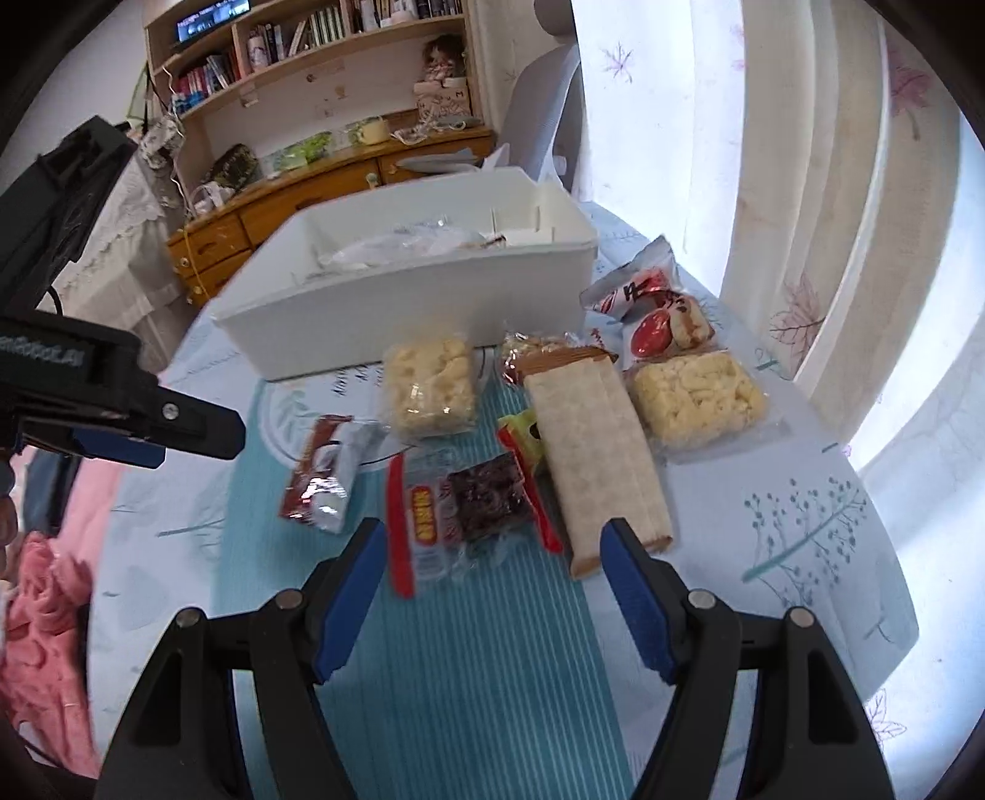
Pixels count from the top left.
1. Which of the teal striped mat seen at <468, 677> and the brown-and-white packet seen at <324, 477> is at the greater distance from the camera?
the brown-and-white packet
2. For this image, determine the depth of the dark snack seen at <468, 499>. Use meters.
about 0.197 meters
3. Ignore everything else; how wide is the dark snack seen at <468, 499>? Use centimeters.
about 3.8 centimeters
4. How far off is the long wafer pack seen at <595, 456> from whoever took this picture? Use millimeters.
about 195 millimeters
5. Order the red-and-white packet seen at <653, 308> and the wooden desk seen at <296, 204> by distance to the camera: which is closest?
the red-and-white packet
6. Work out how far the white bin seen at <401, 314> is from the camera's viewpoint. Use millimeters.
about 262 millimeters
